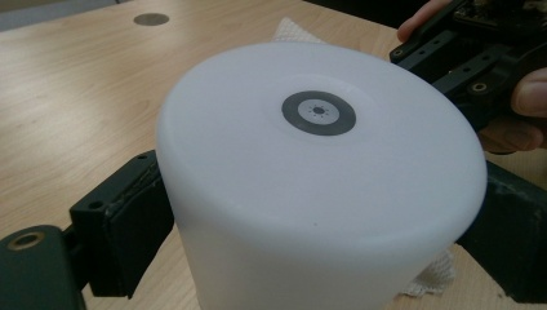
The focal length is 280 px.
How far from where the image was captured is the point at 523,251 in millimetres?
63

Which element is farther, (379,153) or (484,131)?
(484,131)

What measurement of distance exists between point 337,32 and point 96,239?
433 millimetres

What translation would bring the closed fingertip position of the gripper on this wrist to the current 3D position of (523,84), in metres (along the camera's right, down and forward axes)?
(0.100, -0.039, 0.009)

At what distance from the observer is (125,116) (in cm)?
24.8

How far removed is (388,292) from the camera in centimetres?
6.1

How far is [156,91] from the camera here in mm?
279

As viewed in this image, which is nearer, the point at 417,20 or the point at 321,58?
the point at 321,58

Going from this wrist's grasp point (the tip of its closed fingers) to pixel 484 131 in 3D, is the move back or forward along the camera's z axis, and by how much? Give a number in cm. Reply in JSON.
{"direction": "forward", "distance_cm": 6.5}

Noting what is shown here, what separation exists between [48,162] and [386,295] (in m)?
0.24

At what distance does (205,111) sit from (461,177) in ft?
0.19

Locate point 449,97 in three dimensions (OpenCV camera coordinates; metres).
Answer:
(0.083, -0.027, 0.131)

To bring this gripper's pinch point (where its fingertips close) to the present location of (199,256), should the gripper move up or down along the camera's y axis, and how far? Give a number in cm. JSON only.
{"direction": "down", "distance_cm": 1.7}

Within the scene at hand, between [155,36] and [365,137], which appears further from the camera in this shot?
[155,36]

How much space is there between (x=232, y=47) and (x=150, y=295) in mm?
301

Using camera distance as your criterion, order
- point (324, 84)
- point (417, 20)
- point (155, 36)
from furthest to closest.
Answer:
point (155, 36), point (417, 20), point (324, 84)

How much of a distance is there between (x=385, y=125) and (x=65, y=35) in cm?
42.8

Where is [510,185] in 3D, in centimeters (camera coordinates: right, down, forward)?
(5.7, 0.7, 6.6)

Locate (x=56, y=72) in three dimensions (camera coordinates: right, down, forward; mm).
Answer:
(-226, -85, 288)

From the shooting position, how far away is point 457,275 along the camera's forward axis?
0.17 m

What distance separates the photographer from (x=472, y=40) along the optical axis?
0.481 ft

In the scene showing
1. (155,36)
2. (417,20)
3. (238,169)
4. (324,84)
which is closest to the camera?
(238,169)

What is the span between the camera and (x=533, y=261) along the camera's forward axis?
6.1 cm

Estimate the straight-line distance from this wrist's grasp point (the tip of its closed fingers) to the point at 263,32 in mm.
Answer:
337

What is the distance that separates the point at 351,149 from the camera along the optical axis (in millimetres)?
61

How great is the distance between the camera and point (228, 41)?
369mm
